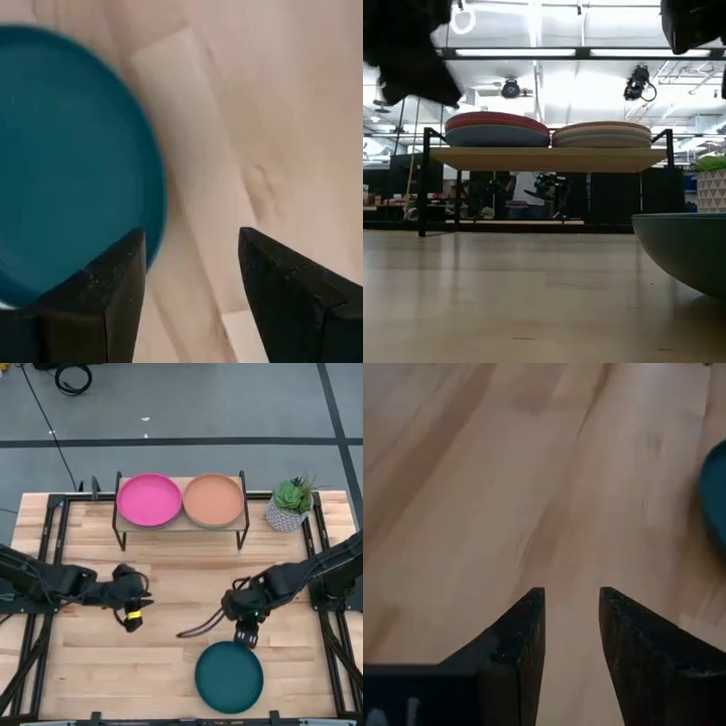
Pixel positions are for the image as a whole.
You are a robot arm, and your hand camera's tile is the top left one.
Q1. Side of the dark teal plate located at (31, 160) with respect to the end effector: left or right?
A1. left

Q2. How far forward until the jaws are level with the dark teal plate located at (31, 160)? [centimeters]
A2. ~12.7 cm

